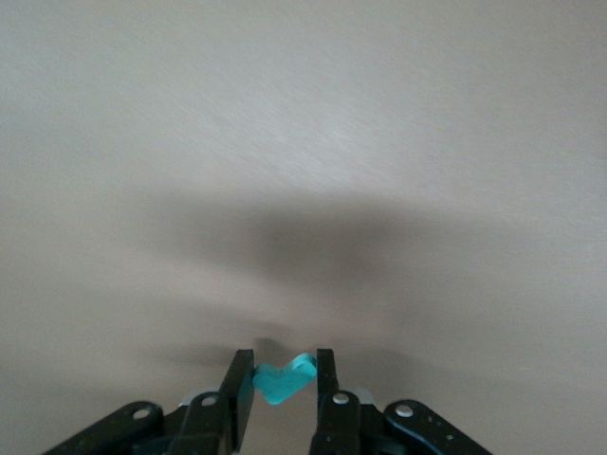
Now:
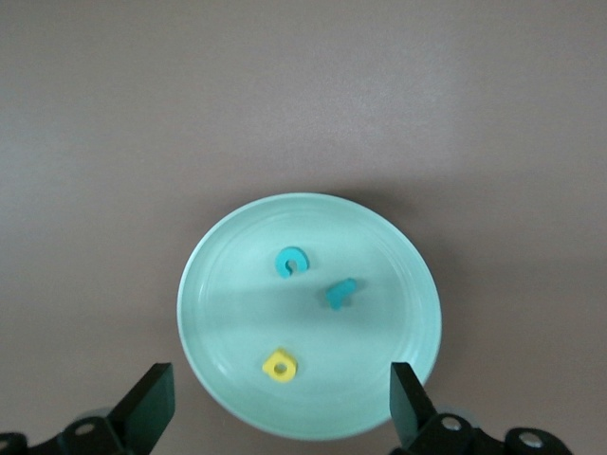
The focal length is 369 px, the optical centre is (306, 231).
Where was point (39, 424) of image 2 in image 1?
out of view
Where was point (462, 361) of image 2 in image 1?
out of view
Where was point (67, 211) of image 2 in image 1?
out of view
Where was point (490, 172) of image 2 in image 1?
[6, 169]
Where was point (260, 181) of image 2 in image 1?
out of view
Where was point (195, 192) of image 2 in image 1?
out of view
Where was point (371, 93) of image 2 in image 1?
out of view
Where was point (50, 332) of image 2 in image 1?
out of view
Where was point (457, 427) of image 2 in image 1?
on the gripper
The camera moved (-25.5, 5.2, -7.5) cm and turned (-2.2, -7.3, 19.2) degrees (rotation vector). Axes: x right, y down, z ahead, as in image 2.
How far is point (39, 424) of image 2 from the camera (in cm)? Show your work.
Match in image 1: out of view, so can't triangulate
Estimated depth ≈ 35.1 cm
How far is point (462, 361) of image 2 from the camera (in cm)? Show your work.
Match in image 1: out of view, so can't triangulate
Estimated depth ≈ 29.4 cm
